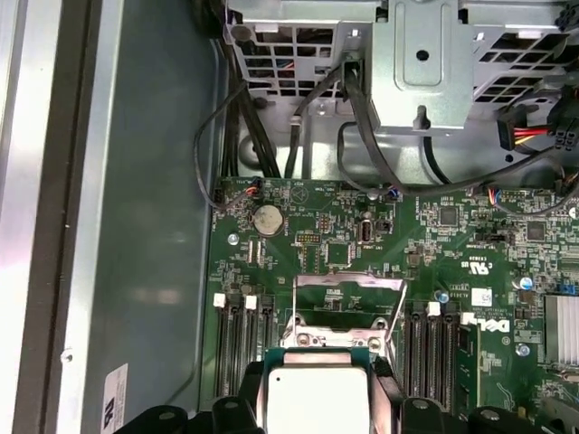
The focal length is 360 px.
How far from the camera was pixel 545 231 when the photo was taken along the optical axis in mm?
238

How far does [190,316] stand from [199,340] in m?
0.025

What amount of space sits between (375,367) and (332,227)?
11.7 centimetres

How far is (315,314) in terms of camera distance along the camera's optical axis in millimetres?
241

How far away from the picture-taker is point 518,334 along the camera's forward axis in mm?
233

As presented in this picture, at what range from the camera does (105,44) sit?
4.16 inches

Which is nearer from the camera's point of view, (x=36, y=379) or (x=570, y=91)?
(x=36, y=379)

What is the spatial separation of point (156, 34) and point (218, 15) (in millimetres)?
50

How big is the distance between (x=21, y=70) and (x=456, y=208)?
24.0cm

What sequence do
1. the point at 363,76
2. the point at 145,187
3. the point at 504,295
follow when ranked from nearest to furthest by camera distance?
the point at 145,187
the point at 363,76
the point at 504,295

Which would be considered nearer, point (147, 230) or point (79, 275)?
point (79, 275)

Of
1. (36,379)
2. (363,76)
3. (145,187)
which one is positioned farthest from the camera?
(363,76)

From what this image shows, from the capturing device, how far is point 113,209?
13.0cm

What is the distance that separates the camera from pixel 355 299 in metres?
0.240

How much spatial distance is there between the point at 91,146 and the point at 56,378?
0.065 m

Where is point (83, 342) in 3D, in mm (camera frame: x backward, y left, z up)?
(-98, 56, -33)

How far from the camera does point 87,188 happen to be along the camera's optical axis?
0.102 meters

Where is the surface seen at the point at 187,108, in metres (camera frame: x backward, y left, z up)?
(-0.202, 0.057, 0.064)

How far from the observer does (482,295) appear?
0.775 ft

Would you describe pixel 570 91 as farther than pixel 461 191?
No

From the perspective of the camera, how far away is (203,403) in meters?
0.237

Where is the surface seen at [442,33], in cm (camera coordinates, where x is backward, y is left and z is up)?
(-17.0, -7.4, 9.1)

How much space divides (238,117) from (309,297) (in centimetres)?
14.3
